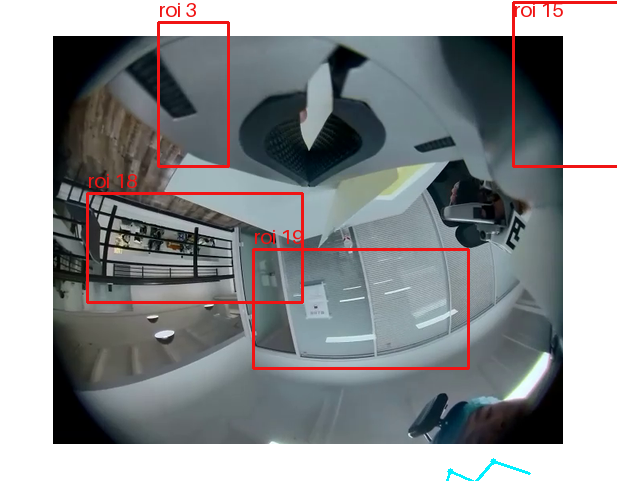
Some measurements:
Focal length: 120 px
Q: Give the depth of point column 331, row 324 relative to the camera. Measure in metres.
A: Approximately 1.36 m.
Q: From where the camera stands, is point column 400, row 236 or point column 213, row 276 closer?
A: Point column 400, row 236.
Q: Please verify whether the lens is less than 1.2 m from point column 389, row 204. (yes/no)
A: Yes.
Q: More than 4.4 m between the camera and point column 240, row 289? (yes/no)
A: No.
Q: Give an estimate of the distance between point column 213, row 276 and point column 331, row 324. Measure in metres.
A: Approximately 2.10 m.
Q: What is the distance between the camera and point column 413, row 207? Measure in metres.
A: Approximately 1.20 m.
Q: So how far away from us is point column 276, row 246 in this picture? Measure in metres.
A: Approximately 1.76 m.
